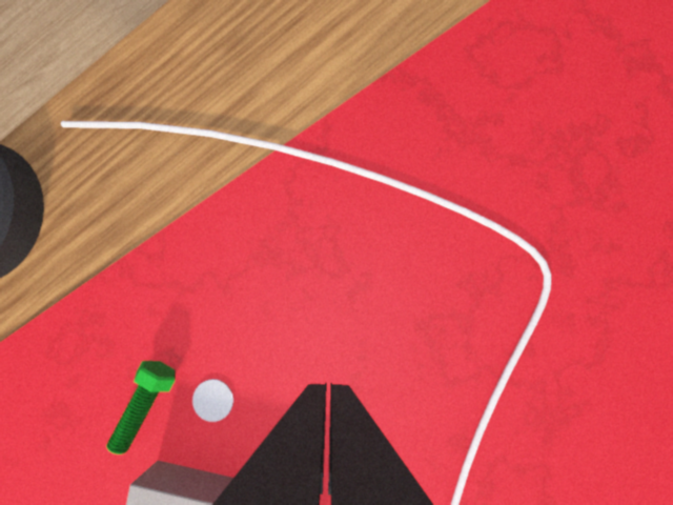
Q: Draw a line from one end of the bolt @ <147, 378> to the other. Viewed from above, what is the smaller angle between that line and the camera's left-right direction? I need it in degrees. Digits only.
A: 62
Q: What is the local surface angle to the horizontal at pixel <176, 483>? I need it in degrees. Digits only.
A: 90
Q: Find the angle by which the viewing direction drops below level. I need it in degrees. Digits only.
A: 84
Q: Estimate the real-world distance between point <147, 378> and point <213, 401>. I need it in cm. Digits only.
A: 3.7
